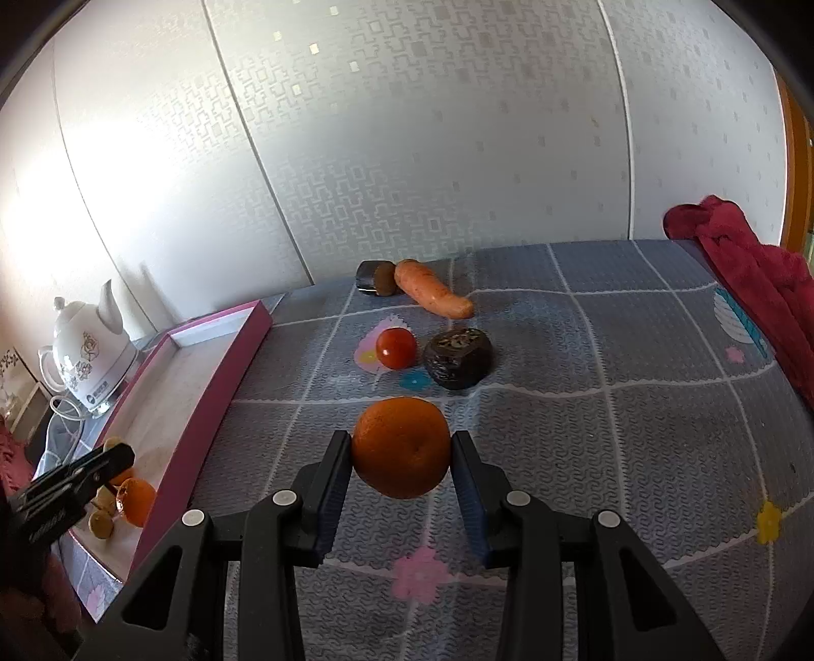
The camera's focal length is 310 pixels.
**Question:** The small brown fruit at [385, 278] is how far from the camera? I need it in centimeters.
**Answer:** 27.7 centimeters

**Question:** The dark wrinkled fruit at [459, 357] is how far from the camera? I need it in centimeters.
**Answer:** 17.9 centimeters

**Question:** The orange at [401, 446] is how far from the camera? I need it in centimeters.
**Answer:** 10.3 centimeters

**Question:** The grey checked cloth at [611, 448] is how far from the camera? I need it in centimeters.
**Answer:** 12.9 centimeters

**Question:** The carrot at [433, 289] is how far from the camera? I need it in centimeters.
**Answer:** 24.3 centimeters

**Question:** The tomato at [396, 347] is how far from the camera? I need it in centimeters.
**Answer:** 20.6 centimeters

